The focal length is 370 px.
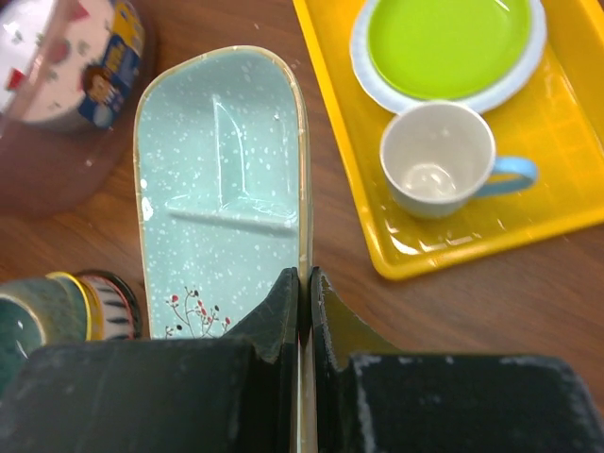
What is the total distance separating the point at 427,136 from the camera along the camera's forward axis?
12.76 inches

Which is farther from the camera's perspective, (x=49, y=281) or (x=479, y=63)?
(x=479, y=63)

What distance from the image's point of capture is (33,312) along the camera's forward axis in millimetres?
289

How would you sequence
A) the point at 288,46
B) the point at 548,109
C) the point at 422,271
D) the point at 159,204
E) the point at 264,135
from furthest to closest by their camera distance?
the point at 288,46 > the point at 548,109 > the point at 422,271 > the point at 159,204 > the point at 264,135

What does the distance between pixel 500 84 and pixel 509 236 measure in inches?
5.80

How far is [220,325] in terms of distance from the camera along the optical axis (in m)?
0.20

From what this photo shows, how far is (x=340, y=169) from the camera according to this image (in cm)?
40.8

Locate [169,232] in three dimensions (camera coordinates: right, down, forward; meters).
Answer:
(-0.079, 0.000, 0.209)

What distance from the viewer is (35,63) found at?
1.078 ft

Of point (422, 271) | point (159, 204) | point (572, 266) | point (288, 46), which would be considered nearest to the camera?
point (159, 204)

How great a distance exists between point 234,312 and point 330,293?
10.0cm

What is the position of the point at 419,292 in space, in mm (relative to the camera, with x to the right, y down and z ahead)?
(108, 59, 365)

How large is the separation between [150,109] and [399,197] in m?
0.20

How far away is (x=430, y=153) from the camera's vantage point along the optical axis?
35.1cm

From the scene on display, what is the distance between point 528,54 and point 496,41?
0.03m

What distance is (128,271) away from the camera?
0.45 m

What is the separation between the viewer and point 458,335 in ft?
1.15

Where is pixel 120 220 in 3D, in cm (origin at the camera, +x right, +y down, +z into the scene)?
(-24.0, -1.5, 46.8)

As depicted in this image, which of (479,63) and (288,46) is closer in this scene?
(479,63)

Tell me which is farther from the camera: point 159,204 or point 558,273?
point 558,273

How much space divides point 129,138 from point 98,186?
0.249 feet

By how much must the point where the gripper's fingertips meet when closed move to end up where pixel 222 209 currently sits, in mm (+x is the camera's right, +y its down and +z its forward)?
(-41, -29, 33)

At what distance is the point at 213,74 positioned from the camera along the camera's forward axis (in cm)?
16.2

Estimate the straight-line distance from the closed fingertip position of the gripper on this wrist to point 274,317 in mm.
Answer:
57

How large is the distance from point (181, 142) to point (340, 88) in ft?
0.91

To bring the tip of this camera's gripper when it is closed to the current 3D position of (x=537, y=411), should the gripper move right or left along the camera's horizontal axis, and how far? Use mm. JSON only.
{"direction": "right", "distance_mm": 20}

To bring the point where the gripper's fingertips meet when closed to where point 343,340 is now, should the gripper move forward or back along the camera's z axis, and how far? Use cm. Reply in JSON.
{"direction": "back", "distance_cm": 7.2}
